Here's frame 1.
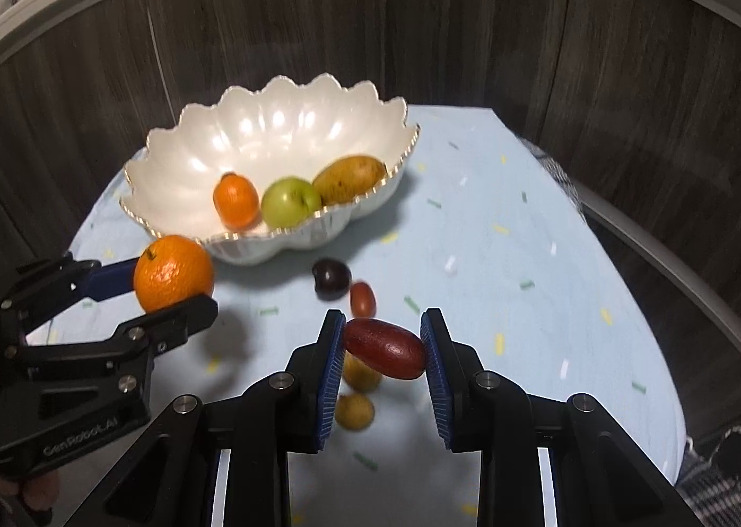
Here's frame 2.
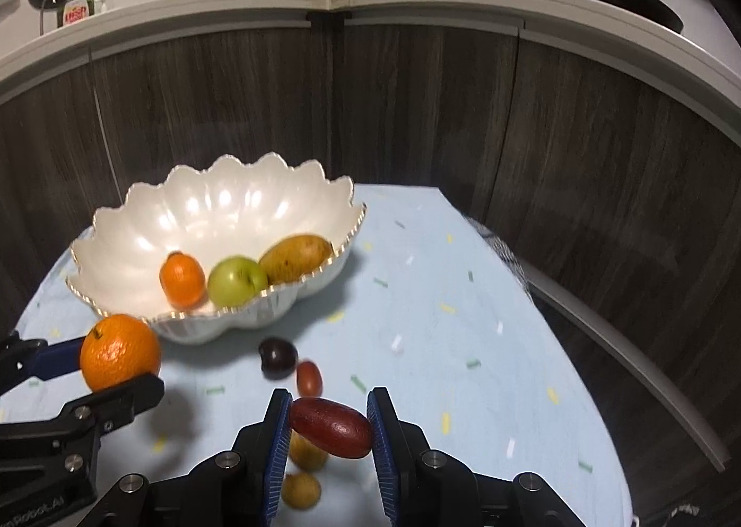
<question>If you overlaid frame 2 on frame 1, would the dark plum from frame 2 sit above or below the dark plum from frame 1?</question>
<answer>below</answer>
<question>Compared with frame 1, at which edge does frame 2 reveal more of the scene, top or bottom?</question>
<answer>top</answer>
